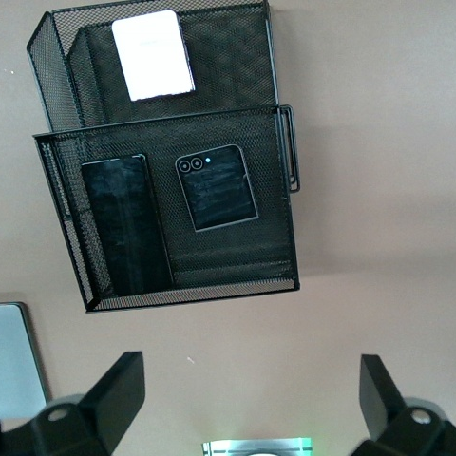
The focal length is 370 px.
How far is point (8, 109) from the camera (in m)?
0.502
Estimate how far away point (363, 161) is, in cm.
52.0
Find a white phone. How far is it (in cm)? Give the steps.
Location: (155, 53)
Edges: (121, 63), (185, 49)
Size in the image = √((185 − 121)² + (63 − 49)²) = 66 px
Real size ≈ 7.4 cm
Depth = focal length × real size ÷ size in the image = 370 × 7.4 ÷ 66 = 41.5 cm
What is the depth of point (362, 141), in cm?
51.2
